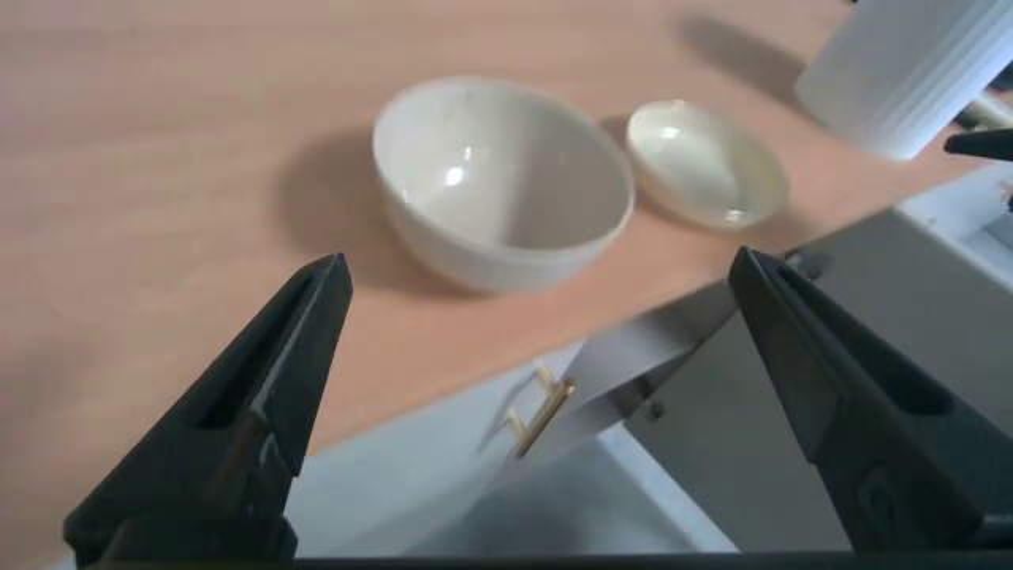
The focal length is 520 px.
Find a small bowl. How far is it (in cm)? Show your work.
Location: (713, 176)
Edges: (627, 133), (782, 203)
Apparent size = sqrt((782 - 627)^2 + (203 - 133)^2) = 170 px
Physical size ≈ 14.5 cm
Distance from the camera = focal length * physical size / apparent size = 520 * 14.5 / 170 = 44.4 cm
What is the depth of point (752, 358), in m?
0.802
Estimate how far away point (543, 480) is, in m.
1.088
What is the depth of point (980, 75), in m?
0.498
